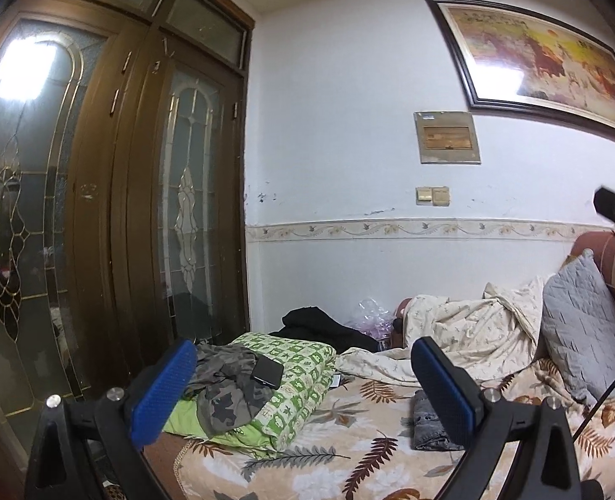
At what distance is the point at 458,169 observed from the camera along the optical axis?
1.058 meters

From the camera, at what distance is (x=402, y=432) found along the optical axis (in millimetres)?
501

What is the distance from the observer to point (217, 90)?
1229 millimetres

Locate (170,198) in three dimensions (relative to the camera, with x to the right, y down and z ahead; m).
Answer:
(-0.614, -0.237, 1.020)

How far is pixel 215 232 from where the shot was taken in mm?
1289

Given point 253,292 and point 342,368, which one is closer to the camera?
point 342,368

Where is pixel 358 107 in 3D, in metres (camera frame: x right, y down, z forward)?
(0.282, -0.788, 1.246)

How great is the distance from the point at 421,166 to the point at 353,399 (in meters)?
1.069

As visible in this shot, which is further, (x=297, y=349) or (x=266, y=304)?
(x=266, y=304)

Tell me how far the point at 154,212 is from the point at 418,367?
1096mm

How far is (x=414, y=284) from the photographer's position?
1175 millimetres

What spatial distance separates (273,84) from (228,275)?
1.260 metres

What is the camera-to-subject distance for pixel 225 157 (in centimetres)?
133.8

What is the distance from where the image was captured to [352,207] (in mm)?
1305

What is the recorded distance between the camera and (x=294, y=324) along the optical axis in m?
1.137

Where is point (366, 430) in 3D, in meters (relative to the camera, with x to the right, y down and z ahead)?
(0.154, 0.455, 0.522)

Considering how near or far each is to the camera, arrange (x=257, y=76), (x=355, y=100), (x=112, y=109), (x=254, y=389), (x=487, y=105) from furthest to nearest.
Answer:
1. (x=257, y=76)
2. (x=355, y=100)
3. (x=487, y=105)
4. (x=112, y=109)
5. (x=254, y=389)

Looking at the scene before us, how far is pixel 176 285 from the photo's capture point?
1.055 m

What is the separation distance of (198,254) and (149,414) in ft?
3.993

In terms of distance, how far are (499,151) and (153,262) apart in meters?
1.686

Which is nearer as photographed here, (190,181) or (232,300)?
(190,181)

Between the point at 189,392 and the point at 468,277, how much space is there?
1218mm

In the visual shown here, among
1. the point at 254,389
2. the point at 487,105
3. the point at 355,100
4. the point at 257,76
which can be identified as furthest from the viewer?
the point at 257,76
